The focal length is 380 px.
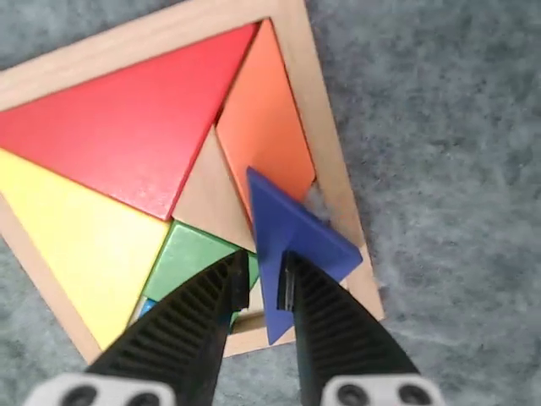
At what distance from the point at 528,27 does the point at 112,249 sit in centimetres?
15.2

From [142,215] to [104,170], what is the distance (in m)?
0.02

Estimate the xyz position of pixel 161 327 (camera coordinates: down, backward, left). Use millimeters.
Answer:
(29, -91, 28)

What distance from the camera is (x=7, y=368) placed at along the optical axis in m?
0.17

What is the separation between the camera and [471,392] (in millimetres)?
169

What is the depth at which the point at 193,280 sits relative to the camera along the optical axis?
0.354 ft

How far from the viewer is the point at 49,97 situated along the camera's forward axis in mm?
116

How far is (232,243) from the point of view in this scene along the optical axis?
13.3cm

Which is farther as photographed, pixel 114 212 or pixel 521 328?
pixel 521 328

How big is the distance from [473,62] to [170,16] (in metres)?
0.09

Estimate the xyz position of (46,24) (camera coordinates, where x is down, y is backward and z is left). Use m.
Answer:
(-0.055, -0.117, 0.071)

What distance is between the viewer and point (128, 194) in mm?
127

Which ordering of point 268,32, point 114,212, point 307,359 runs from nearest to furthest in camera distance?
point 307,359 < point 268,32 < point 114,212

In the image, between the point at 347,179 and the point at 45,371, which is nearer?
the point at 347,179

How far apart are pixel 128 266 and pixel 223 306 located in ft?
0.17

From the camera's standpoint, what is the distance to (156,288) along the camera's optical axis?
141 mm

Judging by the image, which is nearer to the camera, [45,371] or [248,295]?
[248,295]

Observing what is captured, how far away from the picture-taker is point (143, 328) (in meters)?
0.09

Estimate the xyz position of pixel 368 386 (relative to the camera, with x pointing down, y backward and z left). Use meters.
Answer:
(0.036, -0.076, -0.018)

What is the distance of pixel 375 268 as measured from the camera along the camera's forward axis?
5.73 inches

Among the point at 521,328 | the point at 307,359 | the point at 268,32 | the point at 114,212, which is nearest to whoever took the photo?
the point at 307,359

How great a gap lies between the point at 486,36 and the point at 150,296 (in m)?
0.14

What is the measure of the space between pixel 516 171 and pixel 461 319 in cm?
6.2
